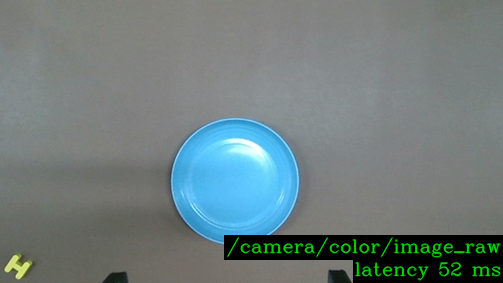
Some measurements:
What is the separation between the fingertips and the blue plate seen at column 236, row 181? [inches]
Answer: 14.9 inches
